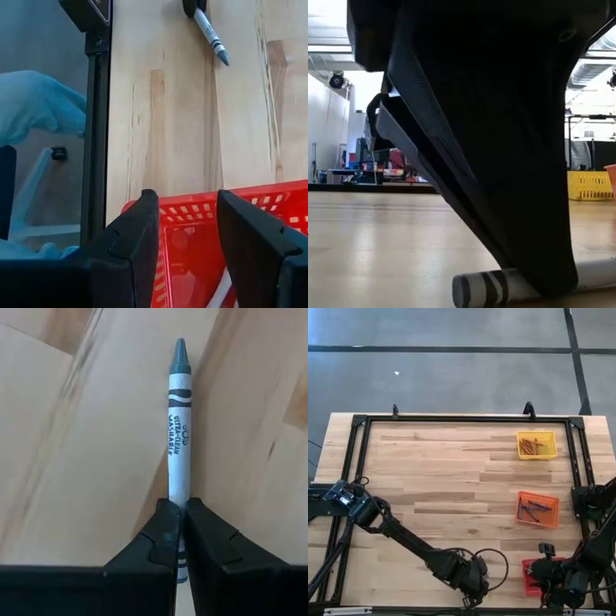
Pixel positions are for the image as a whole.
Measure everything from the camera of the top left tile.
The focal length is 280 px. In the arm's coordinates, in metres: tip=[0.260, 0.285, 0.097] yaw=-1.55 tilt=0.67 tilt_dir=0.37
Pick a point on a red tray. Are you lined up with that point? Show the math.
Red tray: at (297, 201)
Where the gripper would land, going straight down: (209, 210)
Error right in the image ≈ 0.049 m
Error up in the image ≈ 0.005 m
Image right, in the arm's axes = (cos(yaw), sin(yaw)) = (cos(-1.55), sin(-1.55)) = (0.021, -1.000)
Image up, in the arm's axes = (-sin(yaw), cos(yaw)) = (1.000, 0.021)
Move = error right · image right + error up · image up = 0.049 · (0.021, -1.000) + 0.005 · (1.000, 0.021) = (0.006, -0.049) m
New position = tip + move = (0.260, 0.285) + (0.006, -0.049) = (0.266, 0.236) m
Length of the move = √(0.006² + (-0.049)²) = 0.049 m
Lined up (within 0.02 m)? 0.049 ≥ 0.02, so no
